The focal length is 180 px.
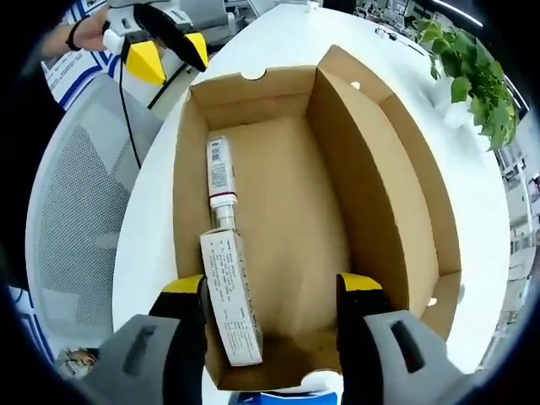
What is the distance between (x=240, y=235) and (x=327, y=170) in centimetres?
13.2

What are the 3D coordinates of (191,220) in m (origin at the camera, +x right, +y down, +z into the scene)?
(-0.065, 0.017, 0.134)

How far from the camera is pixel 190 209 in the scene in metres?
0.14

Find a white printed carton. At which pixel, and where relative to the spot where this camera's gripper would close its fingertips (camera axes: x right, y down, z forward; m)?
(232, 308), offset (-0.040, 0.026, -0.016)

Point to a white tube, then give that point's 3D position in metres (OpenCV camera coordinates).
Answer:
(221, 173), at (-0.053, -0.027, 0.183)

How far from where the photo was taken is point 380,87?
0.20 meters

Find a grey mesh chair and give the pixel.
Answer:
(76, 219)

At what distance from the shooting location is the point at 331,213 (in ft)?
0.65

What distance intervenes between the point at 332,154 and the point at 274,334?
0.21 metres

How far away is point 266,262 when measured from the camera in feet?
0.59

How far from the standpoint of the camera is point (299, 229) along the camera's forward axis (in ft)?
0.63

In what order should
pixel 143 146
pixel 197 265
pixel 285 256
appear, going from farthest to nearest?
pixel 143 146 → pixel 285 256 → pixel 197 265

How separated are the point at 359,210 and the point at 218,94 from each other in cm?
19.9

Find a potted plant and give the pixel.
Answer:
[477, 67]

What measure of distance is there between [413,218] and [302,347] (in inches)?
7.08

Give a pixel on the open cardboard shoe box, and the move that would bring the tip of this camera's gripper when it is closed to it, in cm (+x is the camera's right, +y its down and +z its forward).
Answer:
[287, 194], offset (0.7, -6.1, 7.7)

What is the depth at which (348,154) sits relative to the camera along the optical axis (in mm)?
159

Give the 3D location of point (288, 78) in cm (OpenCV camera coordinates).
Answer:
(2.0, -14.0, 17.3)

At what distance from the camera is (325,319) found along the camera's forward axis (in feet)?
0.52

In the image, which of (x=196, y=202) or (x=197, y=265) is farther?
(x=196, y=202)

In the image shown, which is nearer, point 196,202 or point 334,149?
point 196,202

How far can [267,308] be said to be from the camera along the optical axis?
0.538 ft
